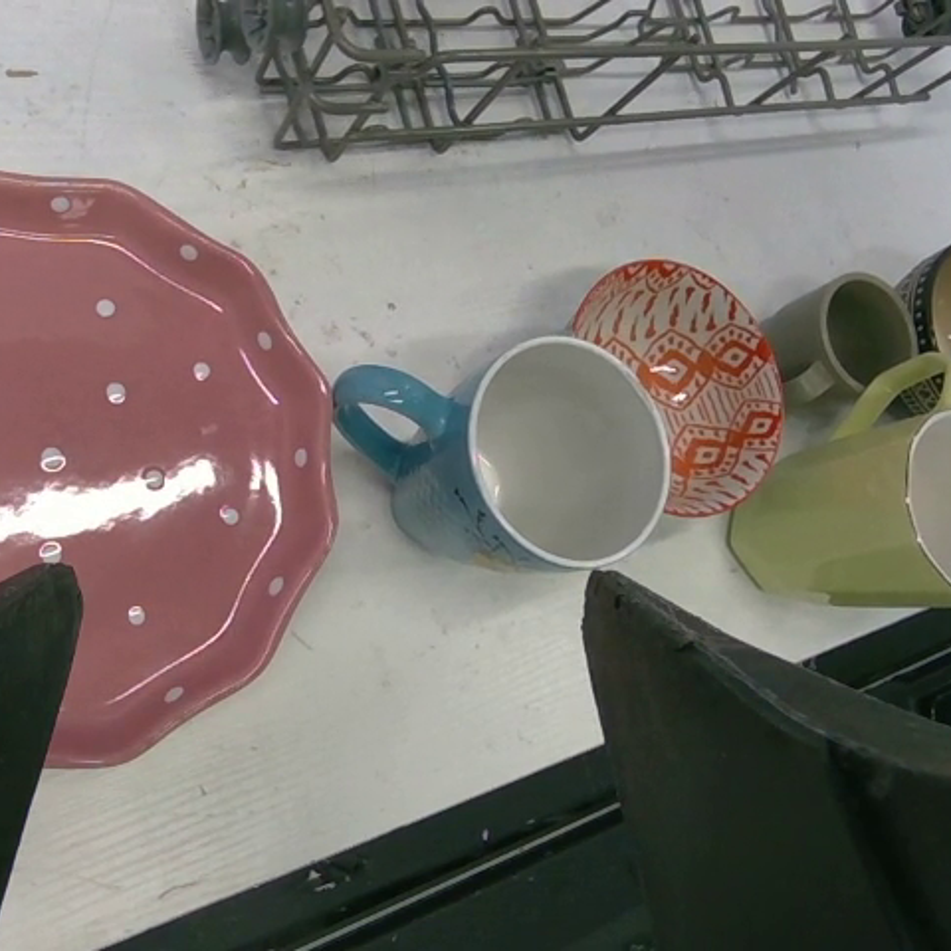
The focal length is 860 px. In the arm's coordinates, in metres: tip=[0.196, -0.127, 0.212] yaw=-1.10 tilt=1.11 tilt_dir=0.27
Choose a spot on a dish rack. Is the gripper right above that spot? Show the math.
Dish rack: at (434, 74)
Spot straight below the gripper: (179, 614)
Error right in the picture ~ 0.120 m
Error up in the picture ~ 0.267 m
Picture right, in the arm's axes = (cos(yaw), sin(yaw)) = (cos(-1.10), sin(-1.10)) = (0.454, -0.891)
Picture up, in the arm's axes = (-sin(yaw), cos(yaw)) = (0.891, 0.454)
Move = error right * picture right + error up * picture up = 0.120 * (0.454, -0.891) + 0.267 * (0.891, 0.454) = (0.292, 0.014) m
New position = tip + move = (0.196, -0.127) + (0.292, 0.014) = (0.488, -0.113) m
Length of the move = sqrt(0.292**2 + 0.014**2) = 0.292 m
Lined up (within 0.02 m)? 0.292 >= 0.02, so no
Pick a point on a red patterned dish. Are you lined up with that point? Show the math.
Red patterned dish: at (662, 316)
Spot straight below the gripper: (179, 614)
Error right in the picture ~ 0.229 m
Error up in the picture ~ 0.148 m
Picture right, in the arm's axes = (cos(yaw), sin(yaw)) = (cos(-1.10), sin(-1.10)) = (0.454, -0.891)
Picture up, in the arm's axes = (-sin(yaw), cos(yaw)) = (0.891, 0.454)
Move = error right * picture right + error up * picture up = 0.229 * (0.454, -0.891) + 0.148 * (0.891, 0.454) = (0.236, -0.137) m
New position = tip + move = (0.196, -0.127) + (0.236, -0.137) = (0.432, -0.264) m
Length of the move = sqrt(0.236**2 + (-0.137)**2) = 0.273 m
Lined up (within 0.02 m)? 0.273 >= 0.02, so no
